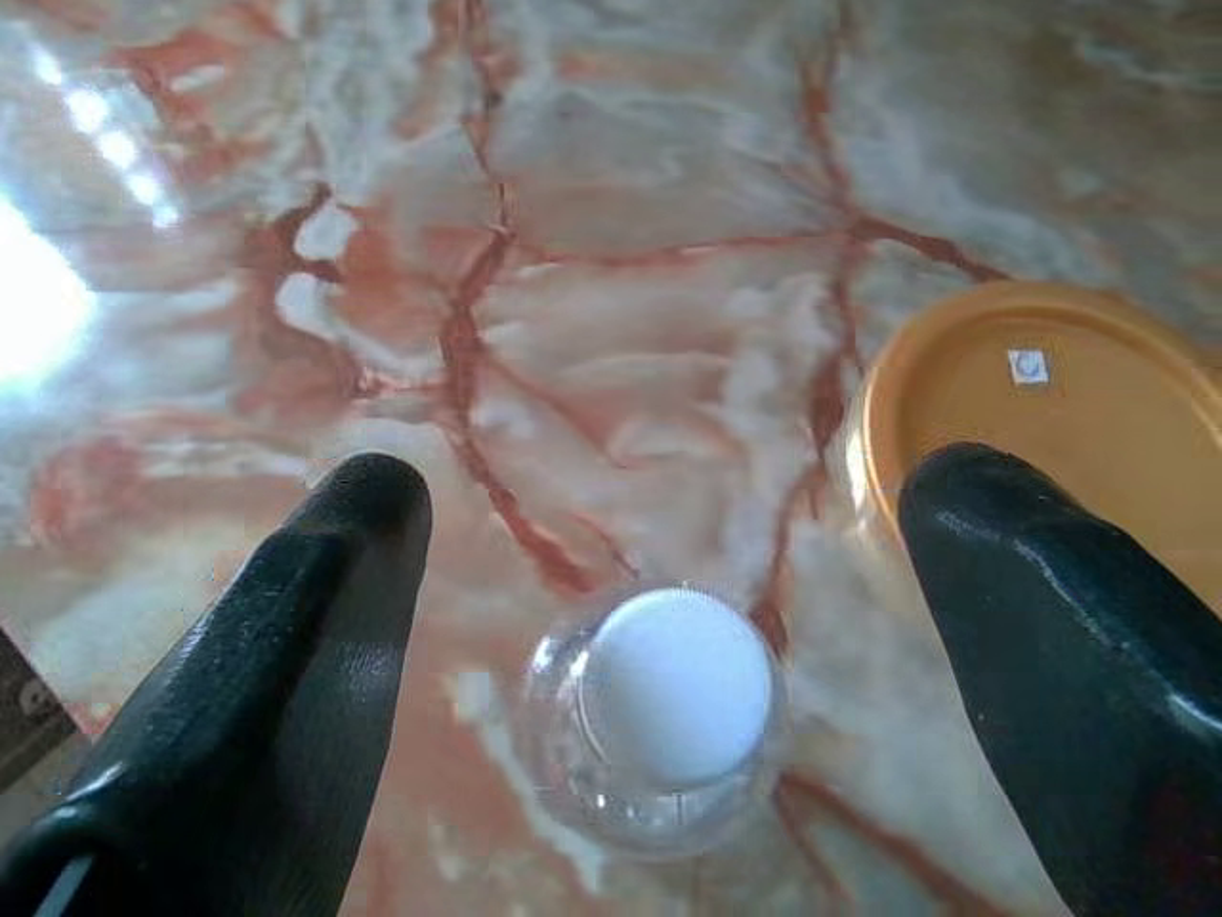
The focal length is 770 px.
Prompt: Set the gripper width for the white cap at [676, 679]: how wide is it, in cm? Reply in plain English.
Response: The span of the white cap at [676, 679] from edge to edge is 2.9 cm.

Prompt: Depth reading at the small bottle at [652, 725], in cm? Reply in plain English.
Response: The image puts the small bottle at [652, 725] at a depth of 11.3 cm.

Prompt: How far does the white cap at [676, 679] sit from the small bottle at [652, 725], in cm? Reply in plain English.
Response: The segment joining the small bottle at [652, 725] and the white cap at [676, 679] has a length of 0.8 cm.

